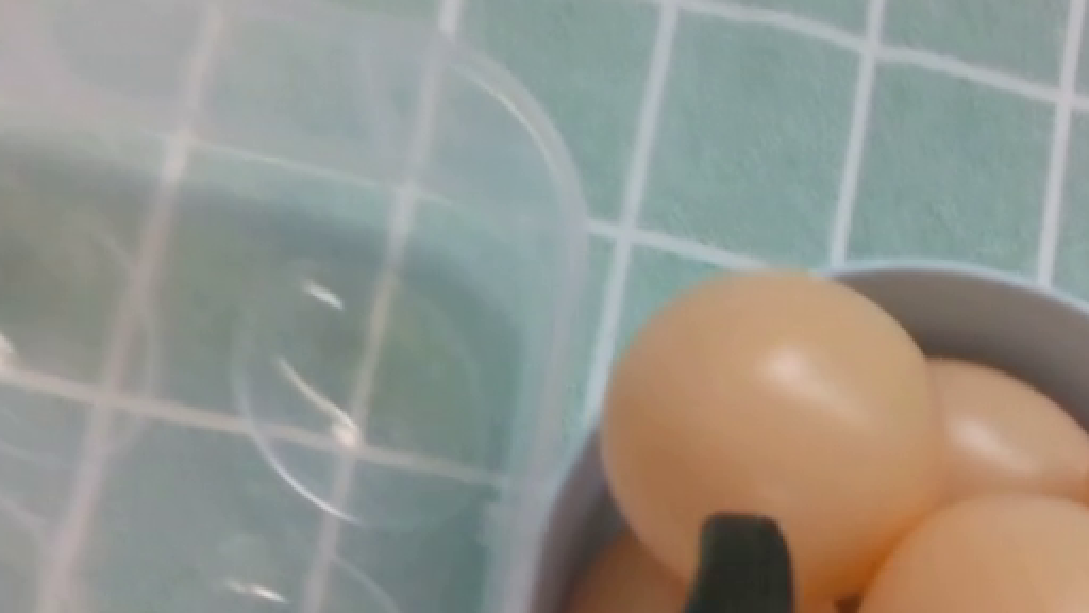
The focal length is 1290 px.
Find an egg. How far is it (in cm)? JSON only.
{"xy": [771, 396], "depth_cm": 14.7}
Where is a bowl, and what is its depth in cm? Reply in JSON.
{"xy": [1087, 360], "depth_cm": 19.9}
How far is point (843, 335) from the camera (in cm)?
15.3
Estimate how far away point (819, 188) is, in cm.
24.0
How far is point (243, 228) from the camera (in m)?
0.228
